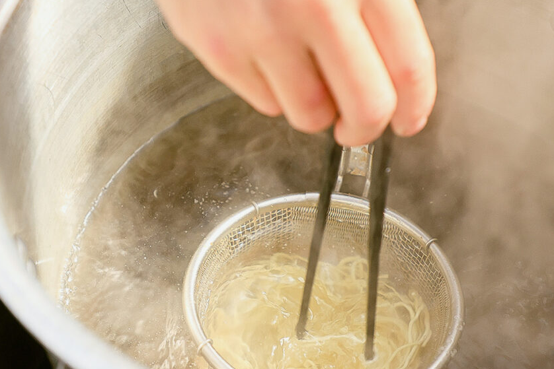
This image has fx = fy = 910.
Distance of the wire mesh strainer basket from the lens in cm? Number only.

51.4

